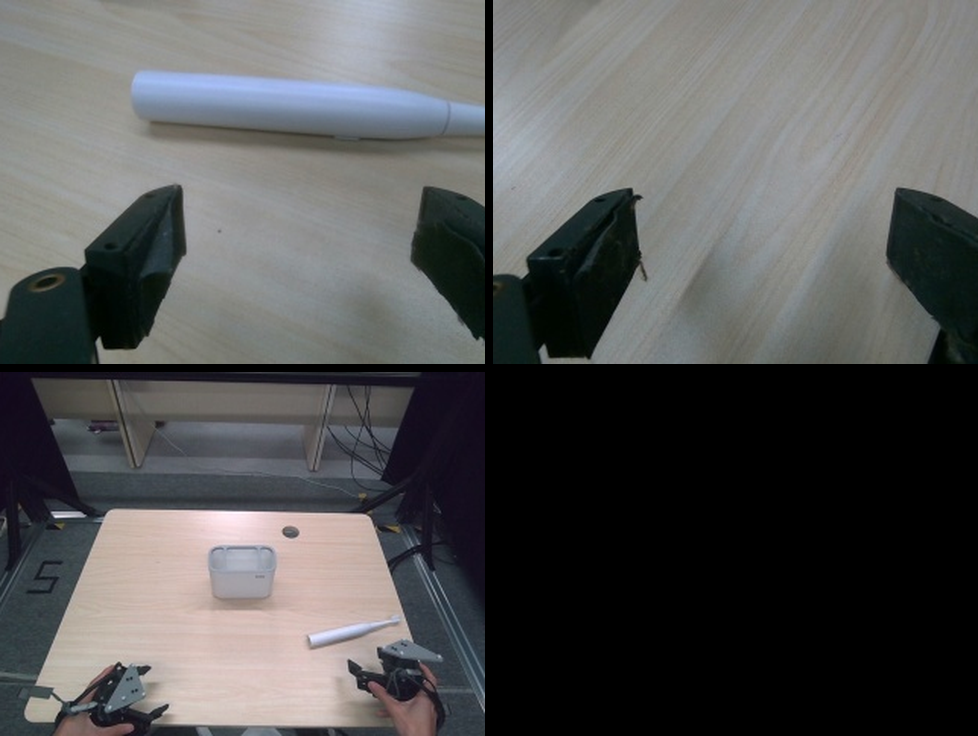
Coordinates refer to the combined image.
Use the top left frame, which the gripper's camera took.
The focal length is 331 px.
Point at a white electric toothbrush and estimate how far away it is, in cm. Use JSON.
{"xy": [290, 106], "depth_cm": 15.6}
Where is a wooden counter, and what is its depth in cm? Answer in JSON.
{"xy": [63, 152], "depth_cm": 17.4}
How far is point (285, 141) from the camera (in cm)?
16.9
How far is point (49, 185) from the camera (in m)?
0.164
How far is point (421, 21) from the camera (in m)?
0.211
